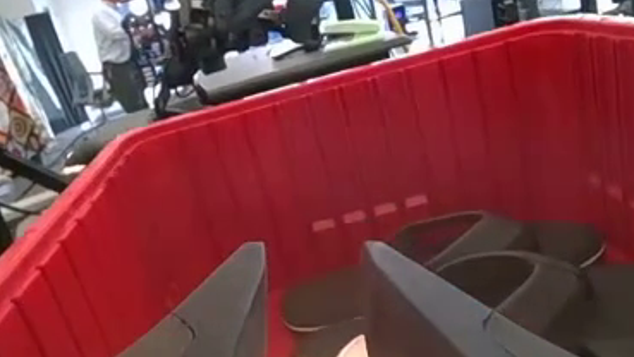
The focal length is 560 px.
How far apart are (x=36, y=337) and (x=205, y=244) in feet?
0.896

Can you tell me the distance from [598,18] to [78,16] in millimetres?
6302

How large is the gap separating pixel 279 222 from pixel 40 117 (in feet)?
20.663

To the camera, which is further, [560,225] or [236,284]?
[560,225]

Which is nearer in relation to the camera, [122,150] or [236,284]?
[236,284]

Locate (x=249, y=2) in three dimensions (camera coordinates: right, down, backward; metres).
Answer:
(-0.074, -0.191, -0.597)

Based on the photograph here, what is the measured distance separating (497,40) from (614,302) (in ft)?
0.843

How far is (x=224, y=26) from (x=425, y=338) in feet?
1.856

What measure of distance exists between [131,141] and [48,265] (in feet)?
0.720

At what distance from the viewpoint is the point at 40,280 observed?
28.5cm

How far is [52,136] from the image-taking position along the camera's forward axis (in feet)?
19.956

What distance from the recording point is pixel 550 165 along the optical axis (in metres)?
0.557

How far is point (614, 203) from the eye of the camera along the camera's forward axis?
0.496 metres

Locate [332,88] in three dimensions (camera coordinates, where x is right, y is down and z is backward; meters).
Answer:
(0.013, -0.085, -0.528)

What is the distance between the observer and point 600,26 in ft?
1.499

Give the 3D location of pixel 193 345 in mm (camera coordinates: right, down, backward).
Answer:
(-15, 20, -64)

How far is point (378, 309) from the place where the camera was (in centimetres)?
9.5

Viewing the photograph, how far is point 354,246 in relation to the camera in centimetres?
56.6

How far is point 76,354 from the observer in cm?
31.0

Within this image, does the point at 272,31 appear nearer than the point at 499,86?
No

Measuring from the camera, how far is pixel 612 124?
0.469m

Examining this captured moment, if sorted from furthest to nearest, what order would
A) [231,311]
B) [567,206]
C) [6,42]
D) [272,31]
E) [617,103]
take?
[6,42]
[272,31]
[567,206]
[617,103]
[231,311]

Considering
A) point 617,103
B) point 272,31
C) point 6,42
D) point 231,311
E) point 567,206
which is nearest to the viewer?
point 231,311
